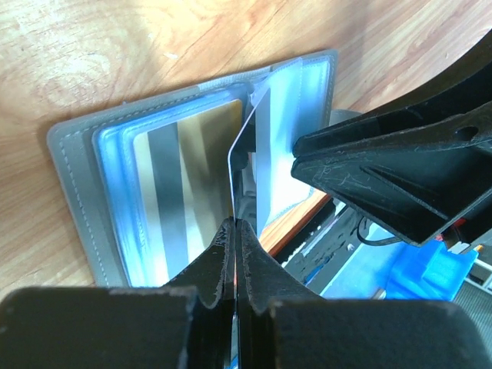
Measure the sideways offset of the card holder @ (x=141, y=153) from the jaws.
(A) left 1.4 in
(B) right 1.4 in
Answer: A
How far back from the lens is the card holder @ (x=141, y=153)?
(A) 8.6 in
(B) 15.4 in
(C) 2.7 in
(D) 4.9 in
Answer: D
